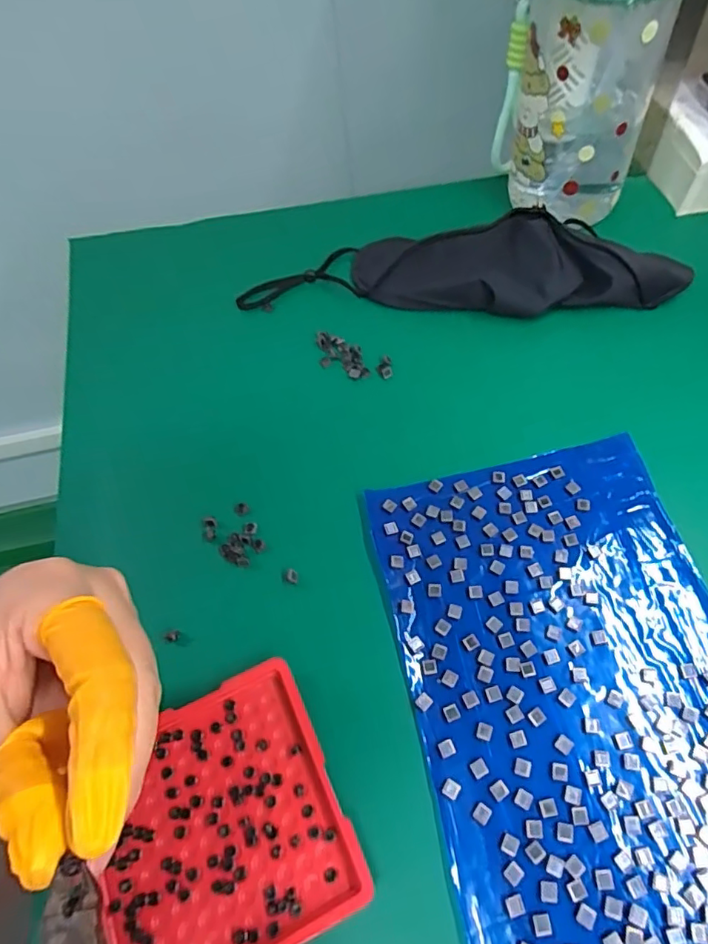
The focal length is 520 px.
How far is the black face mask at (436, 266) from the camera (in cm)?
34.0
